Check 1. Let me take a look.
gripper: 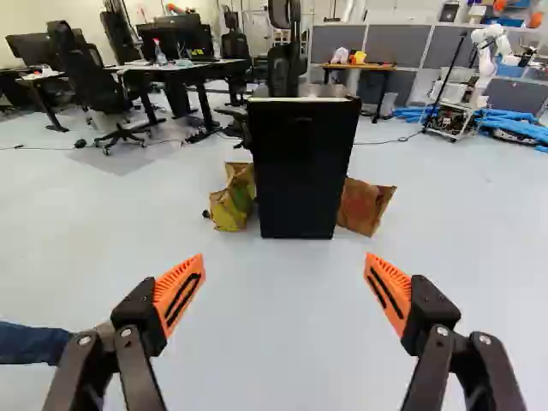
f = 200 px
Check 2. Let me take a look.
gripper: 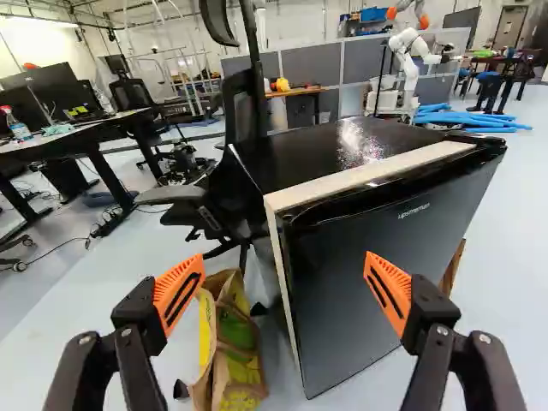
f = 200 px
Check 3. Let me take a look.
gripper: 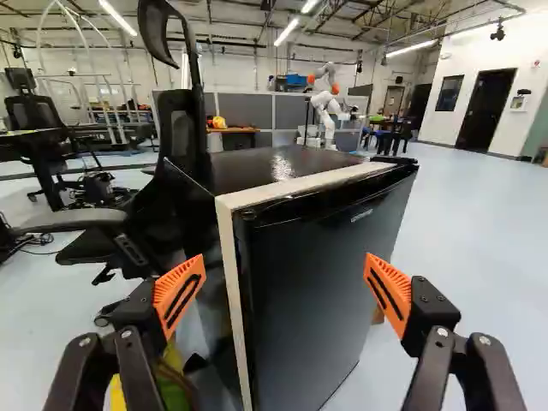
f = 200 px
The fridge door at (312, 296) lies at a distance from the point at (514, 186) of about 428 cm.
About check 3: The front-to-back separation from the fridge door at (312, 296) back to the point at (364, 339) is 37 cm.
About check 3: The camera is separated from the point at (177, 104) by 64 cm.
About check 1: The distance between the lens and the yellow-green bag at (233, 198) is 135 cm.
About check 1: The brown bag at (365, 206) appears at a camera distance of 131 cm.
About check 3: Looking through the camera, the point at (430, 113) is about 643 cm away.
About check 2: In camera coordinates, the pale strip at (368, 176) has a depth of 33 cm.
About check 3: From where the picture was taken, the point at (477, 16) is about 469 cm away.
